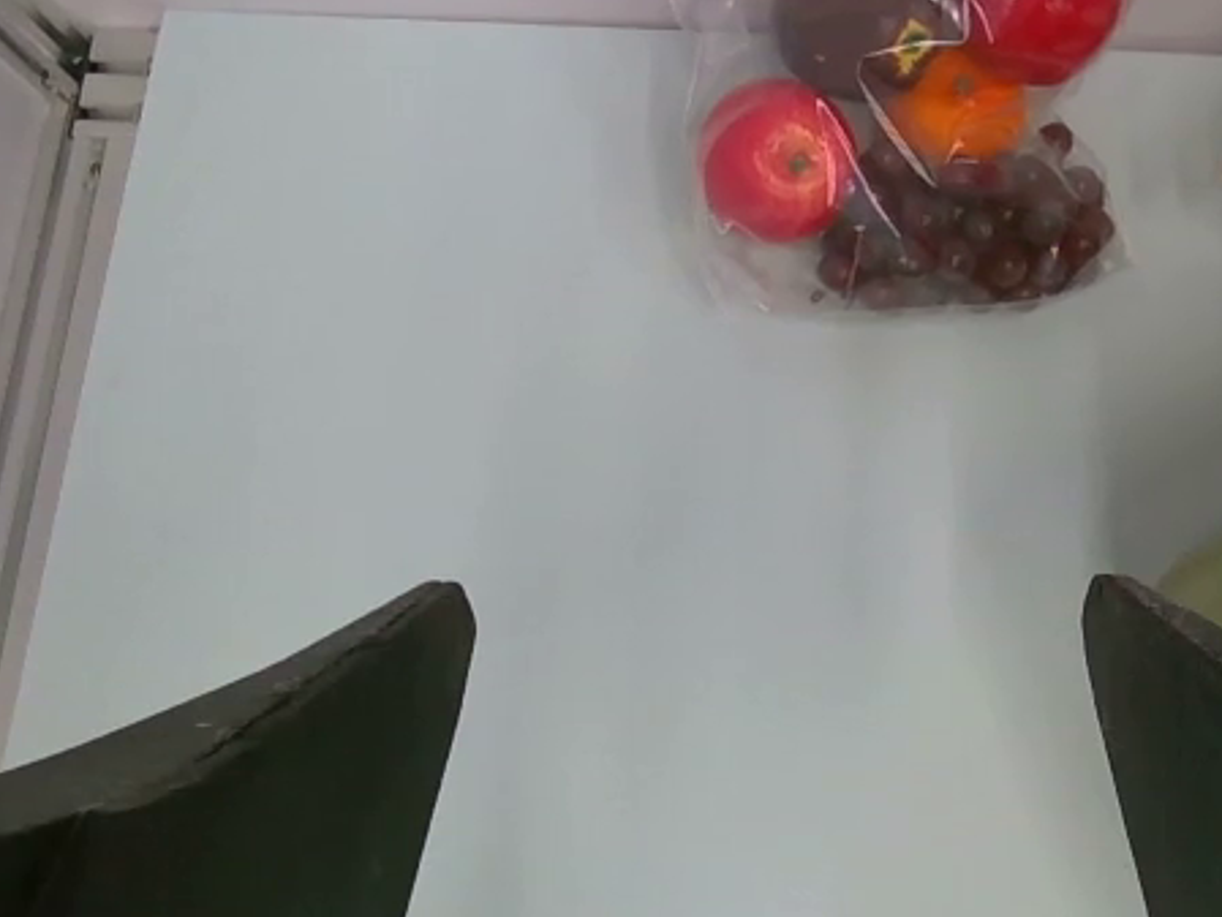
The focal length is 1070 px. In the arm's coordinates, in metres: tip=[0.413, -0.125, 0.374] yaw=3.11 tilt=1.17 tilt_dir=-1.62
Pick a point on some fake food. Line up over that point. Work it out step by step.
Fake food: at (902, 115)
Spot straight below the gripper: (751, 718)
Gap right in the picture ≈ 0.071 m
Gap up in the picture ≈ 0.273 m
Picture right, in the arm's axes = (cos(yaw), sin(yaw)) = (cos(3.11), sin(3.11)) = (-1.000, 0.032)
Picture up, in the arm's axes = (-sin(yaw), cos(yaw)) = (-0.032, -1.000)
Move = gap right * picture right + gap up * picture up = 0.071 * (-1.000, 0.032) + 0.273 * (-0.032, -1.000) = (-0.080, -0.271) m
Target = tip + move = (0.413, -0.125) + (-0.080, -0.271) = (0.333, -0.396) m
Distance to move = sqrt((-0.080)^2 + (-0.271)^2) = 0.283 m
Lined up already (within 0.02 m)? 0.283 >= 0.02, so no
